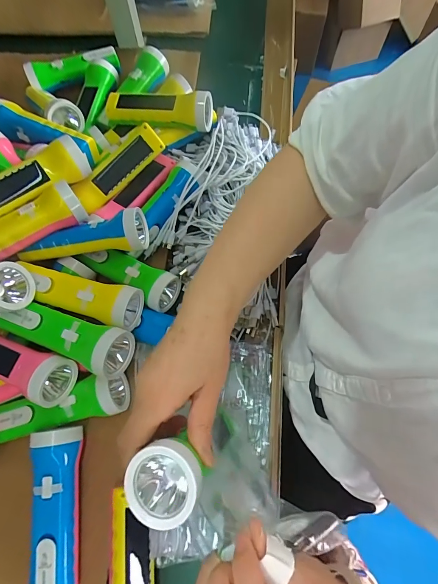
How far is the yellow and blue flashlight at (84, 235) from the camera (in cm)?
42.0
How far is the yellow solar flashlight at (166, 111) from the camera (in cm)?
50.8
